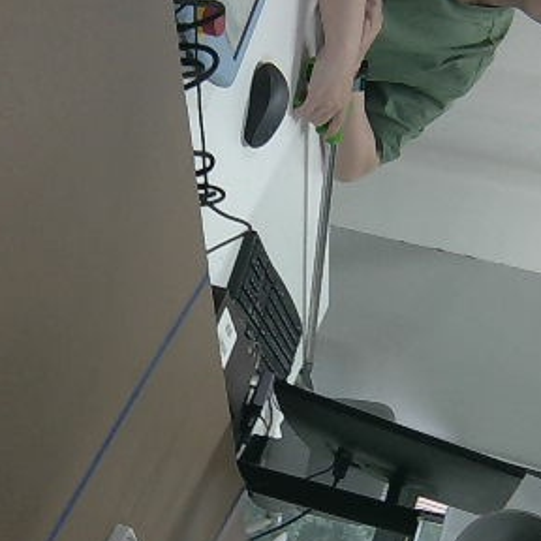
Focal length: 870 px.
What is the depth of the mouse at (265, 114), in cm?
109.0
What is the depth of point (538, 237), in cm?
240.9
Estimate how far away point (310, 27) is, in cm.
128.7
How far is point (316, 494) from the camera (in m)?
1.287
